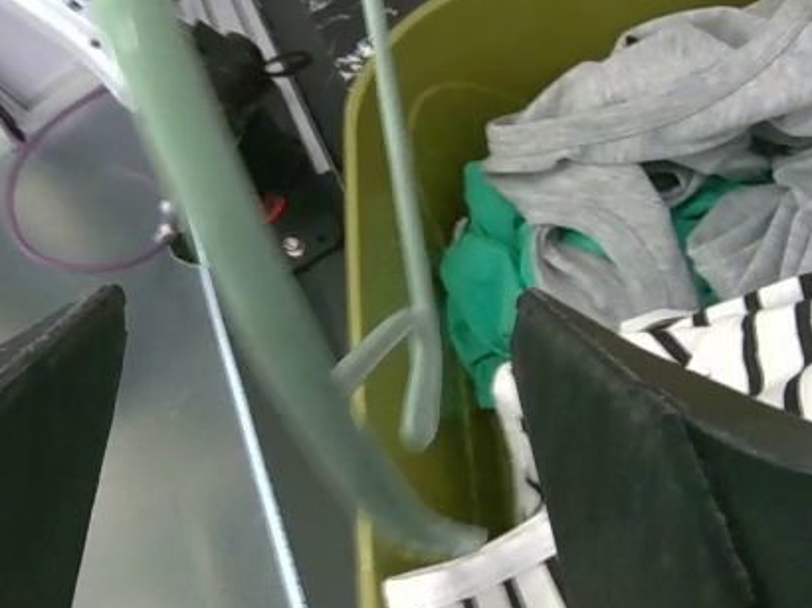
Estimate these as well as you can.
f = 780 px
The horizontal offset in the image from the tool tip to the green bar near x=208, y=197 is 0.014 m left.
